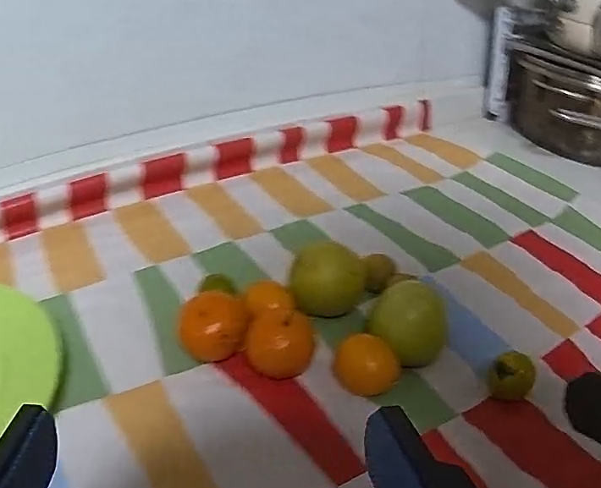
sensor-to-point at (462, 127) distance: 0.68 m
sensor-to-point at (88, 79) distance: 0.42 m
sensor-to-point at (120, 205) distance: 0.46 m
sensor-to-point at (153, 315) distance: 0.34 m
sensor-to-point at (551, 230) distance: 0.45 m
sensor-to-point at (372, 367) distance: 0.27 m
